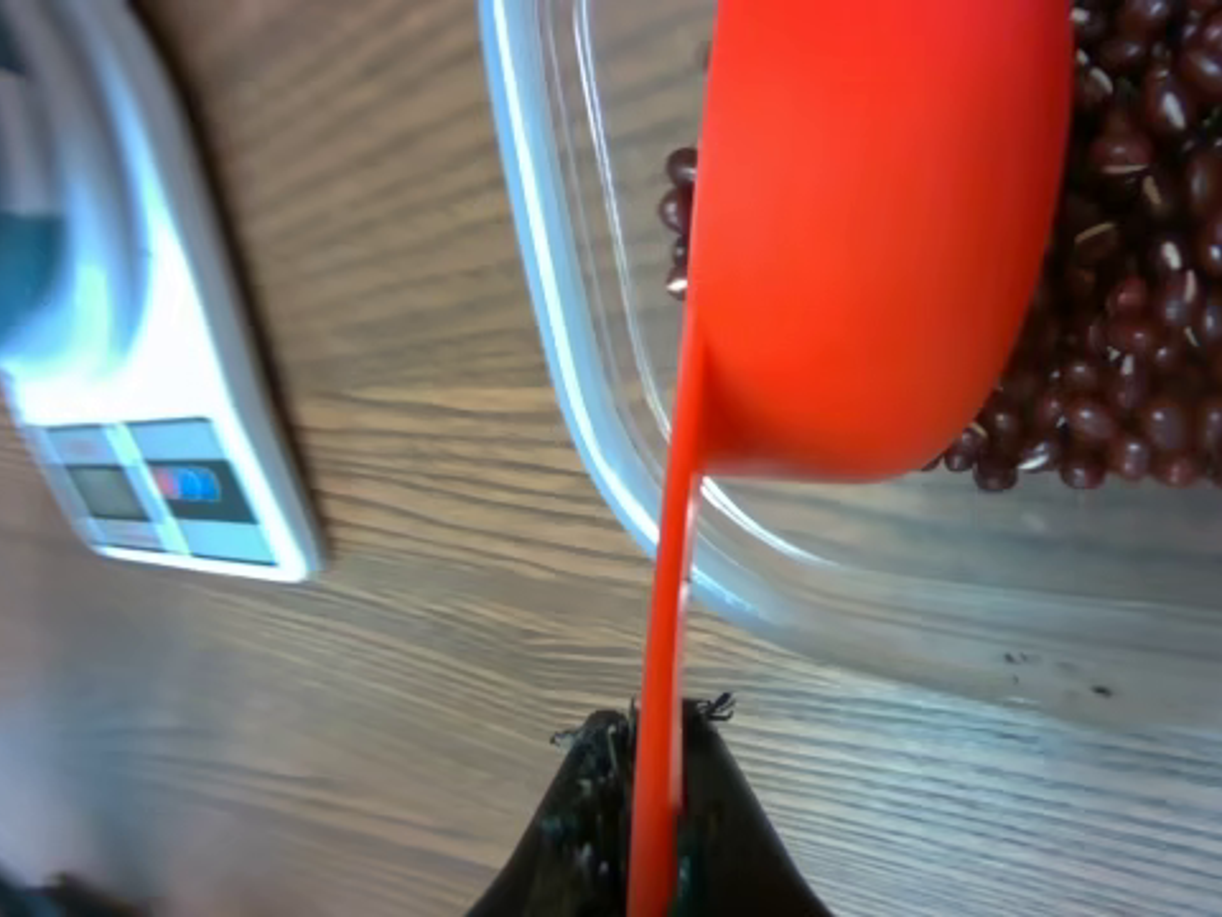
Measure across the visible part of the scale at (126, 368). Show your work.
Actual size ≈ 6.7 cm
Edge pixels: (18, 331), (229, 264)
Size in pixels = √((229 - 18)² + (331 - 264)²) = 221 px
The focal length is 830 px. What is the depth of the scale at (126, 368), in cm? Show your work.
Depth = focal length · actual size / size in pixels = 830 · 6.7 / 221 = 25.2 cm
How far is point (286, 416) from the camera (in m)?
0.272
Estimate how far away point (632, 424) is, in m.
0.194
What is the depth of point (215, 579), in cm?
33.5
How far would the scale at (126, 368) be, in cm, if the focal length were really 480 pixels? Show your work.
Depth = focal length · actual size / size in pixels = 480 · 6.7 / 221 = 14.6 cm
